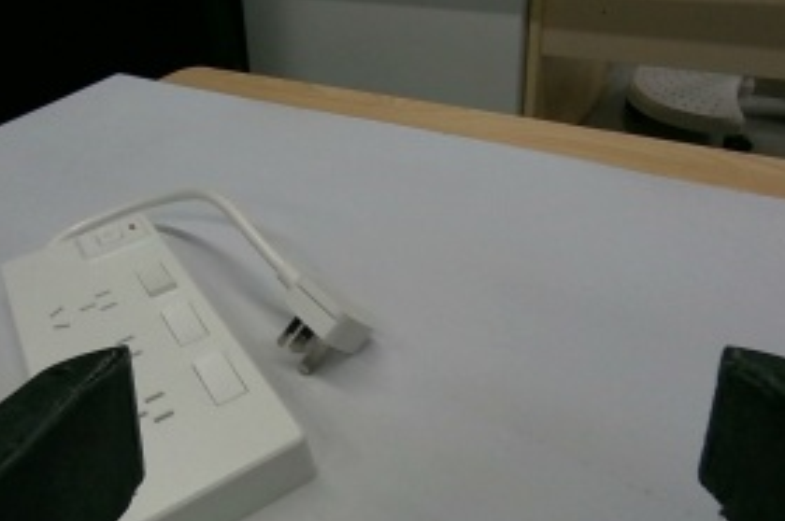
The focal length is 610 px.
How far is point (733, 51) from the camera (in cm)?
116.5
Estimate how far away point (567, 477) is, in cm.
22.8
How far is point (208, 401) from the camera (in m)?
0.242
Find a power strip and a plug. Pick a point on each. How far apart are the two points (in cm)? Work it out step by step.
Power strip: at (102, 289), depth ≈ 30.8 cm
Plug: at (326, 329), depth ≈ 26.2 cm
Gap in the image plane ≈ 11.8 cm
Depth gap = 30.8 − 26.2 = 4.6 cm
Total distance = √(gap in the image plane² + depth gap²) = √(11.8² + 4.6²) = 12.7 cm
